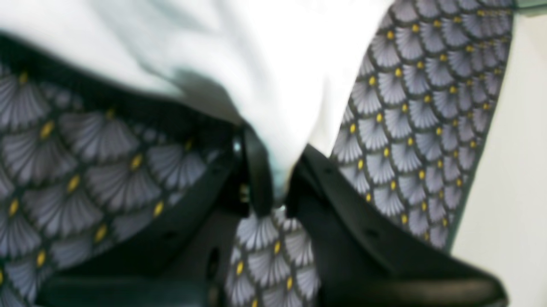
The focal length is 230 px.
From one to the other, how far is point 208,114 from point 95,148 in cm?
5.6

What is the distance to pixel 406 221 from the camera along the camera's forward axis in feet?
0.63

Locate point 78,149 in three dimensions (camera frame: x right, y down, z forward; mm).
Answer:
(-93, -2, 110)

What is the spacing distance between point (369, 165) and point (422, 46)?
106 millimetres

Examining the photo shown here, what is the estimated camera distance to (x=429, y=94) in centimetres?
19.2

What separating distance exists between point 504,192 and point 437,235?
0.11 meters

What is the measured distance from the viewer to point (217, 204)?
0.235ft

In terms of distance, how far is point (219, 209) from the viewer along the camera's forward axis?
7.4 cm

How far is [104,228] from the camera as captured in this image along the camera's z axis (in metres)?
0.12

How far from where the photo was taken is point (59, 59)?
3.99 inches

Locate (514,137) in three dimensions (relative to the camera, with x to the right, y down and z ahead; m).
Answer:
(0.256, -0.017, 0.246)

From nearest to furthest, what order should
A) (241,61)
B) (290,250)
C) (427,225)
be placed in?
(241,61) < (290,250) < (427,225)

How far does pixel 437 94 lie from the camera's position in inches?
7.70

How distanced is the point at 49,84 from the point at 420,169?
246 mm

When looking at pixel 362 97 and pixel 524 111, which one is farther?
pixel 524 111

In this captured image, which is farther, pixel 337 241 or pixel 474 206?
pixel 474 206

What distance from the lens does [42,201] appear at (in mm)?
107
